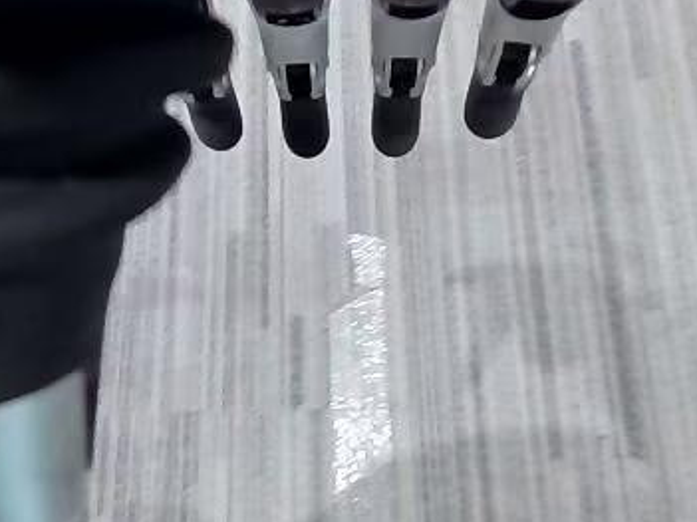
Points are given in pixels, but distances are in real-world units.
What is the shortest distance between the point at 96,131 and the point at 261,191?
1.693 feet

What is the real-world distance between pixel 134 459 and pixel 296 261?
23.8 cm

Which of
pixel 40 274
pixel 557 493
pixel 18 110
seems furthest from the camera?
pixel 557 493

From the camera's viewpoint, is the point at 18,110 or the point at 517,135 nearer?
the point at 18,110

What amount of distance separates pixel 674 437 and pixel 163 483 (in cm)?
44.0

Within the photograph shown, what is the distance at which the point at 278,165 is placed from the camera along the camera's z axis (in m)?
0.601

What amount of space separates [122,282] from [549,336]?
15.69 inches

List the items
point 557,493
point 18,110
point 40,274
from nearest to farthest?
point 18,110
point 40,274
point 557,493

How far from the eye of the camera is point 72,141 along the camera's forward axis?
0.085 meters

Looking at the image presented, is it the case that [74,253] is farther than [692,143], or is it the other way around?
[692,143]

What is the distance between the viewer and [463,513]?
547 mm

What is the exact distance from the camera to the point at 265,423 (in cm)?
56.8

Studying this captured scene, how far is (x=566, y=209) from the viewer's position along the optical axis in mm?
582

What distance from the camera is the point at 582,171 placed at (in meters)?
0.586

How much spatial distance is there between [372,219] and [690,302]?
27.7 centimetres

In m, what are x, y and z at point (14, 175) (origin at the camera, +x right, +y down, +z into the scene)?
(-0.047, -0.012, 0.084)

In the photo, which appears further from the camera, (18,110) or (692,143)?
(692,143)

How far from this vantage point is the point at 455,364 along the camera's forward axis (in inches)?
22.27

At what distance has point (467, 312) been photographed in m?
0.572

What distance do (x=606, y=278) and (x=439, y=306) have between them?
5.69 inches

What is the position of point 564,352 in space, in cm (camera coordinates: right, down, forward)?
(18.5, 7.9, 56.3)

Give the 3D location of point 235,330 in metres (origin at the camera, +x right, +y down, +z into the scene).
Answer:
(-0.107, 0.066, 0.581)

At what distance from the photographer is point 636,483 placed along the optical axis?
1.783 feet
